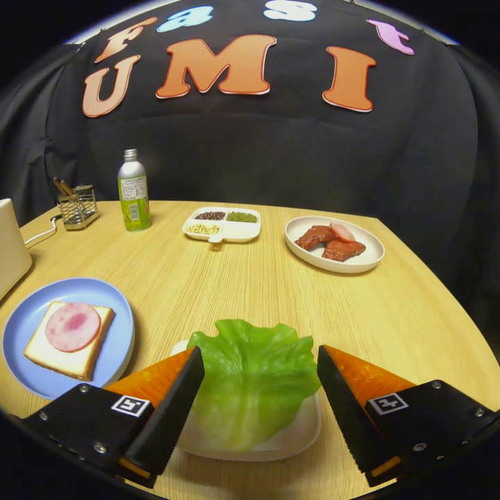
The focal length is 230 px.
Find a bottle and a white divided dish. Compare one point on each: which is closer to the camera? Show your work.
Bottle: at (130, 176), depth ≈ 36.8 cm
White divided dish: at (235, 231), depth ≈ 44.7 cm
Compare the depths: 36.8 < 44.7
Answer: bottle
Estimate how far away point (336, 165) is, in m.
0.607
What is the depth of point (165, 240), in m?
0.417
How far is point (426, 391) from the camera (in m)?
0.061
